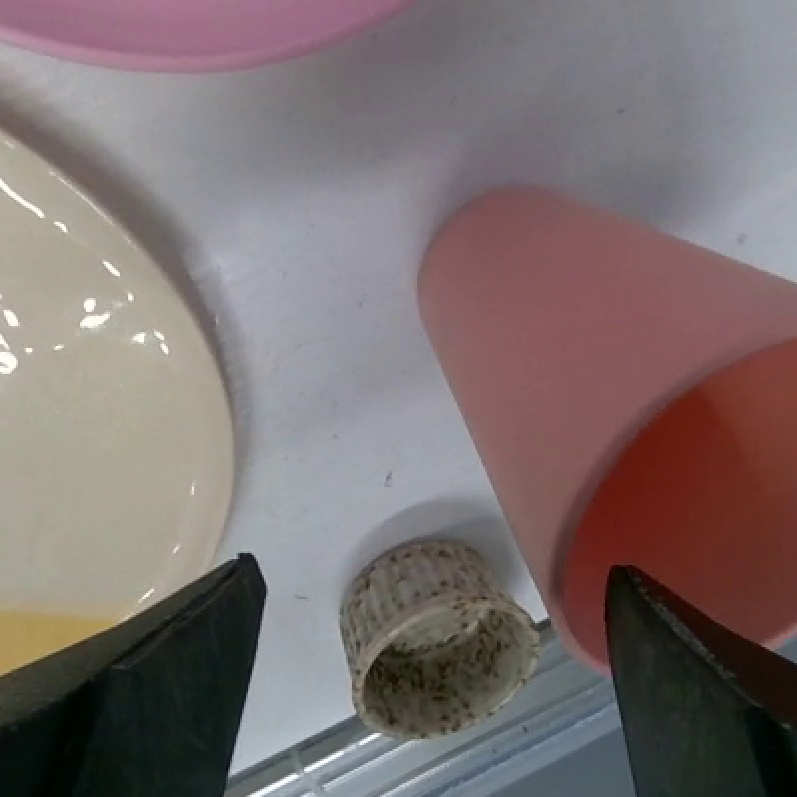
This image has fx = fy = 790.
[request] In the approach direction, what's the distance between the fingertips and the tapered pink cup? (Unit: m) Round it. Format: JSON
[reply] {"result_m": 0.07}
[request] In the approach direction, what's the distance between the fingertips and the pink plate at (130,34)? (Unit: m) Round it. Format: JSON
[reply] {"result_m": 0.09}
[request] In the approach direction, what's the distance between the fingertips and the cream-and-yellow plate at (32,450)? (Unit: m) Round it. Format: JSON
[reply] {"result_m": 0.06}
